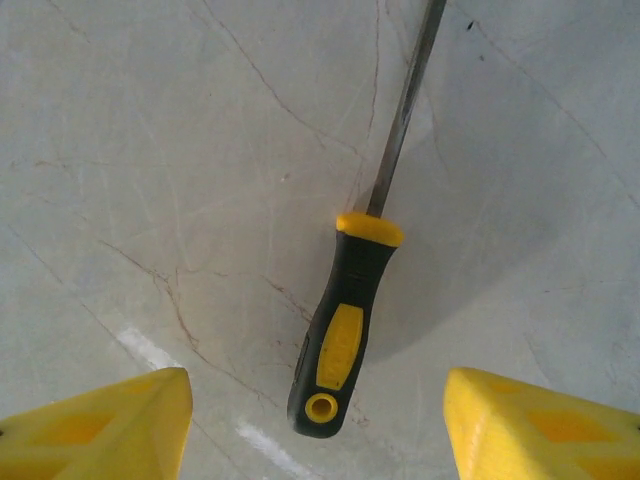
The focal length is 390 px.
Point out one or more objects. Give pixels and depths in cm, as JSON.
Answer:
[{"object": "yellow-black screwdriver", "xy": [345, 320], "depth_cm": 9.8}]

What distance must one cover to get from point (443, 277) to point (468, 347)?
2.4 cm

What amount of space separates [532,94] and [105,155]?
112 millimetres

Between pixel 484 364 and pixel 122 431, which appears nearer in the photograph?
pixel 122 431

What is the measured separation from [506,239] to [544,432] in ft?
0.181

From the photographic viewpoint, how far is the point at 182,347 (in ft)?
0.369

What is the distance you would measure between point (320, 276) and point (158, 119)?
5.9 cm

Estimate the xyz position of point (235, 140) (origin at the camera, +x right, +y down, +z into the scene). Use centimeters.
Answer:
(-2.0, -2.6, 10.1)

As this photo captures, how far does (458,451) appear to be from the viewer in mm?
87

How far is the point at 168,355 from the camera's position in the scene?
0.371 ft

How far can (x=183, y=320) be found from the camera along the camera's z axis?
111 millimetres

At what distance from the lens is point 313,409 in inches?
4.03

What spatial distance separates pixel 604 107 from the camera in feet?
0.340

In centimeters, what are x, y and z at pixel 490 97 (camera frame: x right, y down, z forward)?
(4.6, -3.8, 10.2)

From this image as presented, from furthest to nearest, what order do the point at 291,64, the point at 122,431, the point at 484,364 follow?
the point at 484,364 → the point at 291,64 → the point at 122,431

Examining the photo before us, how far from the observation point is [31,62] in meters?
0.095

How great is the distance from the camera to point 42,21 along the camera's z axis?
0.093 m

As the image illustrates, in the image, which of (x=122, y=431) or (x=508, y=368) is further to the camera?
(x=508, y=368)
